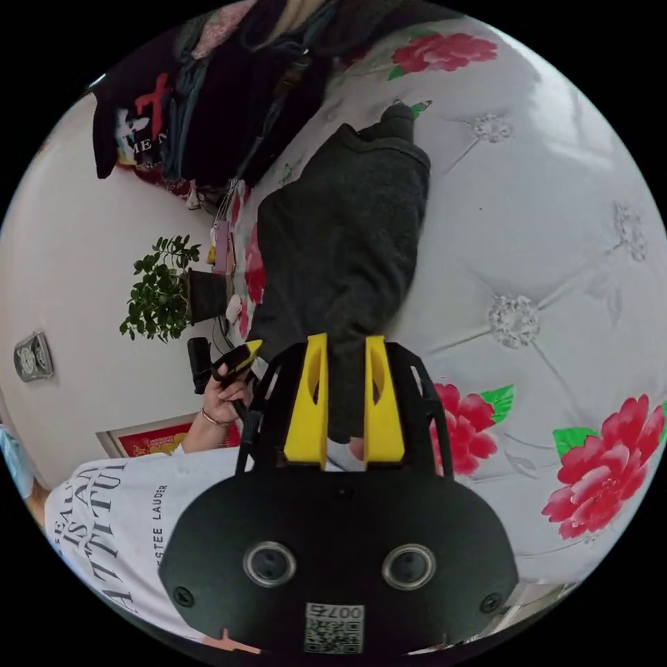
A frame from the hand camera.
Prompt: Say which is nearer to the lens: the surface at (313, 424) or the potted plant at pixel (164, 291).
a. the potted plant at pixel (164, 291)
b. the surface at (313, 424)
Response: b.

Prompt: Say which is nearer to the lens: the surface at (474, 269) or the surface at (215, 228).
a. the surface at (474, 269)
b. the surface at (215, 228)
Response: a.

Prompt: Say which is nearer to the lens: the surface at (183, 225) or the surface at (483, 308).
a. the surface at (183, 225)
b. the surface at (483, 308)
Response: b.

Prompt: Say which is nearer to the lens: the surface at (235, 274) or the surface at (186, 415).
a. the surface at (235, 274)
b. the surface at (186, 415)
Response: a.

Prompt: If you measured straight from the surface at (186, 415) to the surface at (235, 274) with a ruler, what would you get?
a. 450 mm
b. 1570 mm
c. 1035 mm
d. 682 mm
Response: c.

